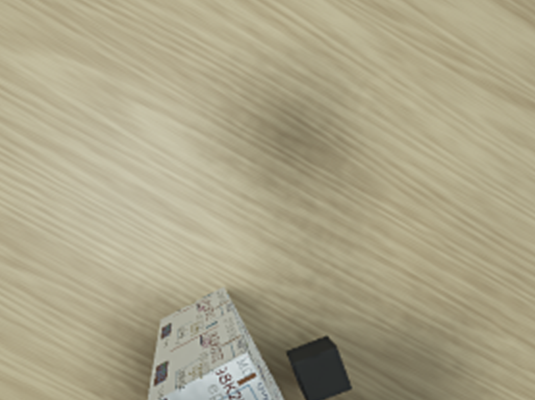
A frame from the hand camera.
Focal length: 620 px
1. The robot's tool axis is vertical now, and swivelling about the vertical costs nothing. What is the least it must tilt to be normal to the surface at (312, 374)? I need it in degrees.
0
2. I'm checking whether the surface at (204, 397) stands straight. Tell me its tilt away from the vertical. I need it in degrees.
90
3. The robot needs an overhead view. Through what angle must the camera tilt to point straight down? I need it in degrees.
8
